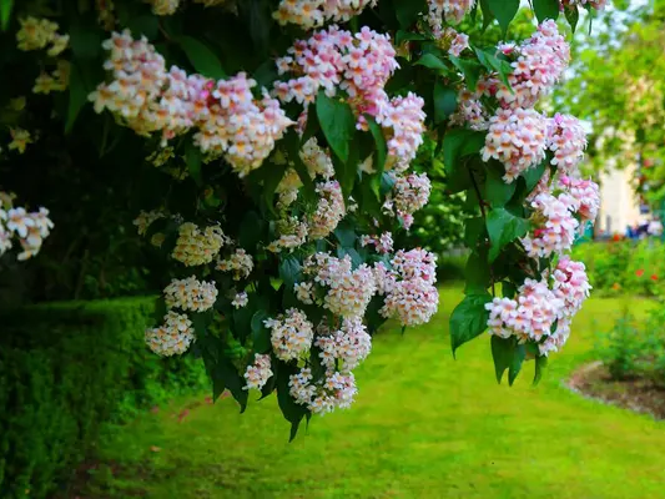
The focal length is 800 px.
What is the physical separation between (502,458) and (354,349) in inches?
158

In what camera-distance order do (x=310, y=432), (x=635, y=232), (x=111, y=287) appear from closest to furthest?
1. (x=310, y=432)
2. (x=111, y=287)
3. (x=635, y=232)

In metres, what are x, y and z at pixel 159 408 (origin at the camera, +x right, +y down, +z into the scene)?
(-1.69, 1.55, 7.85)

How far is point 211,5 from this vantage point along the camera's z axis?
1565 mm

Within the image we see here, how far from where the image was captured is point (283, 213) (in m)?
2.58

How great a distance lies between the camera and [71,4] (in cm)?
139

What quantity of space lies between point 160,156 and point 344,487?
3.91 meters

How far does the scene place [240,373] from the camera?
253cm

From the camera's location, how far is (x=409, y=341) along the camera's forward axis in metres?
11.8

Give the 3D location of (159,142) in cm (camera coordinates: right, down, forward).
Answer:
(-42, -26, 195)

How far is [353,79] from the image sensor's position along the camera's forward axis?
1.58 m

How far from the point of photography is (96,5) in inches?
55.7

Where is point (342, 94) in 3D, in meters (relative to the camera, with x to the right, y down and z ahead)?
(0.02, -0.31, 1.61)

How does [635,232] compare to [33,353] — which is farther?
[635,232]

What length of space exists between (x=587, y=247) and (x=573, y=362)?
9.65 m

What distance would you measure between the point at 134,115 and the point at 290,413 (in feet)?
4.47

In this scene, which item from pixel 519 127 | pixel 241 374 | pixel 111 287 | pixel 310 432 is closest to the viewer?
pixel 519 127

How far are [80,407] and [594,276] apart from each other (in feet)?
44.5

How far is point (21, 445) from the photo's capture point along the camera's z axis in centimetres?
438

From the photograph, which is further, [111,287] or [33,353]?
[111,287]

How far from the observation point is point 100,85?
141cm

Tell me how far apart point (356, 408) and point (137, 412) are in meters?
2.07

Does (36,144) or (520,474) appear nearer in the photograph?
(36,144)
